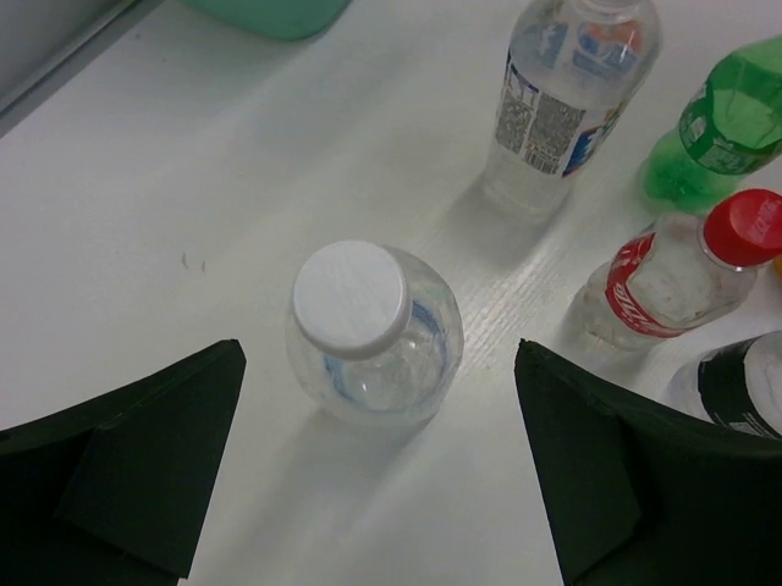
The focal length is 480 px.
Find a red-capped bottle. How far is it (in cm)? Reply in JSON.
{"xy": [688, 271], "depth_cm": 22.3}
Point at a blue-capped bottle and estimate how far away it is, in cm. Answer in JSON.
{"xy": [582, 55], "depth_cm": 21.8}
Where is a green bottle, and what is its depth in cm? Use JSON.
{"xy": [726, 134], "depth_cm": 27.0}
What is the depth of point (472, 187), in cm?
37.3
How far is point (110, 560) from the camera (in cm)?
8.3
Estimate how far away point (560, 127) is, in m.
0.252
